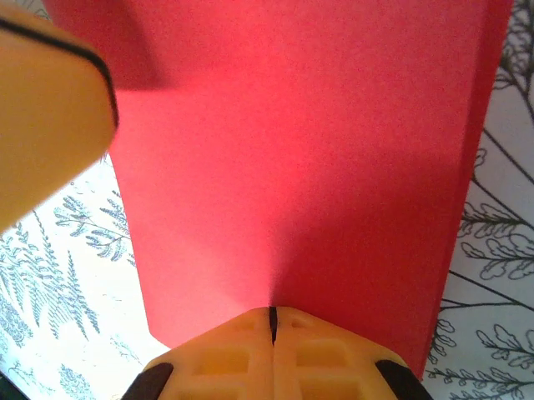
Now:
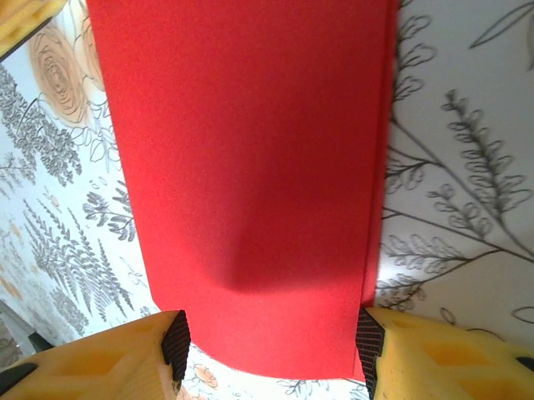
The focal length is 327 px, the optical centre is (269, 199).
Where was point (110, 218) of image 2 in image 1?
[91, 230]
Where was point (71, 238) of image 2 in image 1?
[29, 242]
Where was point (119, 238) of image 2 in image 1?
[99, 255]
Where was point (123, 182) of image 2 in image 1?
[118, 193]
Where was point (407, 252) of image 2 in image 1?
[513, 347]
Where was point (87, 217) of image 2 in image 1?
[57, 223]
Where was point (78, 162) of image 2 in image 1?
hidden
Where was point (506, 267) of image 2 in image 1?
out of view
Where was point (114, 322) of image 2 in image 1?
[70, 342]
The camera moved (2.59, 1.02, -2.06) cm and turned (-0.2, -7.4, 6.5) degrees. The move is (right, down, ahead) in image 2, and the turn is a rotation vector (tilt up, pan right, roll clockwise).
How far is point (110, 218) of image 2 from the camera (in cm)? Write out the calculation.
Match in image 1: (91, 230)
Lens distortion: small
Without the rotation = (91, 230) rotated by (0.2, 7.4, -6.5) degrees = (147, 244)
Disparity in x = 147 - 110 = 37 px
Pixels from centre = 147 - 269 = -122 px
Depth = (focal length × move right - pixels from centre × move ahead) / disparity = (327 × 2.59 - (-122) × (-2.06)) / 37 = (846.93 - 251.32) / 37 = 595.61 / 37 = 16.1 cm
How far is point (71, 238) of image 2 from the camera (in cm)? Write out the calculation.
Match in image 1: (29, 242)
Lens distortion: small
Without the rotation = (29, 242) rotated by (0.2, 7.4, -6.5) degrees = (94, 260)
Disparity in x = 94 - 71 = 23 px
Pixels from centre = 94 - 269 = -175 px
Depth = (focal length × move right - pixels from centre × move ahead) / disparity = (327 × 2.59 - (-175) × (-2.06)) / 23 = (846.93 - 360.5) / 23 = 486.43 / 23 = 21.1 cm
